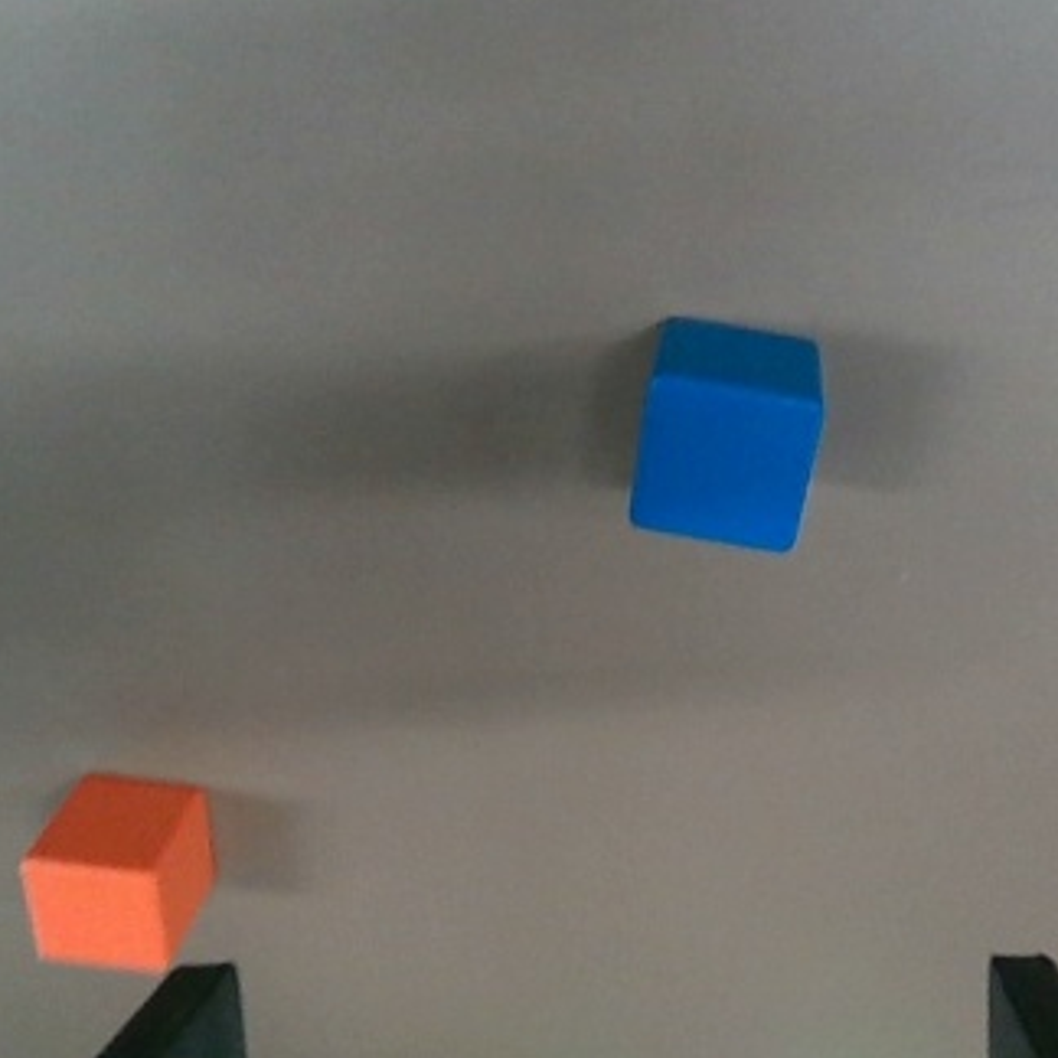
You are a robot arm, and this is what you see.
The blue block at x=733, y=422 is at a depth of 35.6 centimeters.
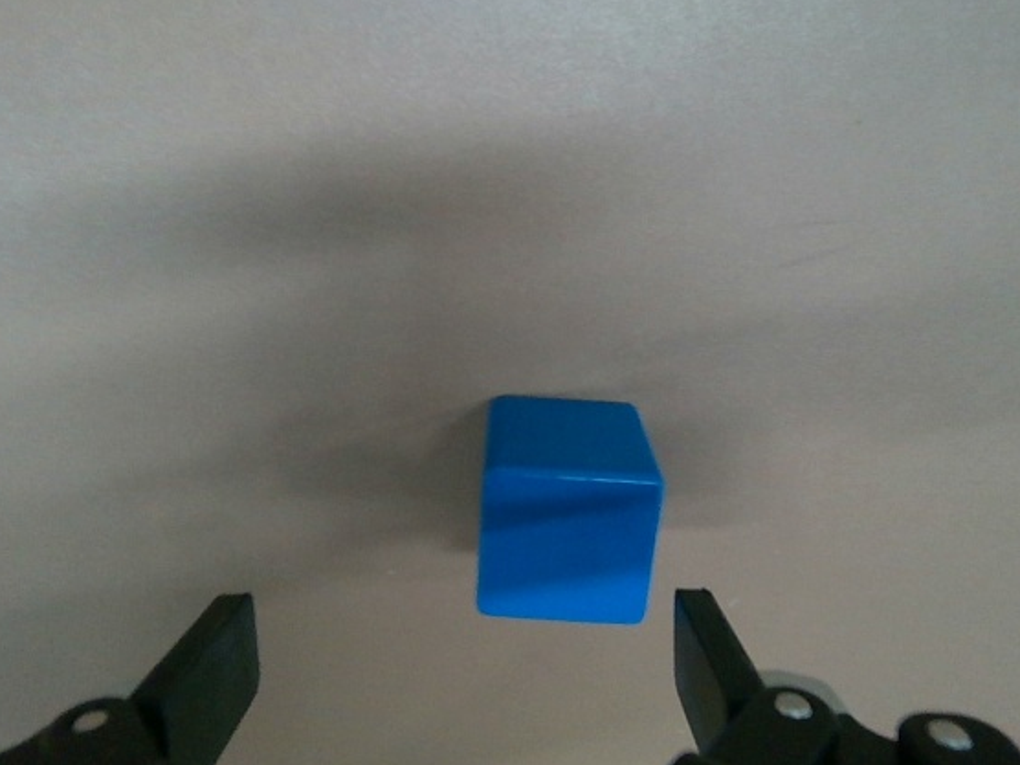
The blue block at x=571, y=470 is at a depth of 19.4 centimeters.
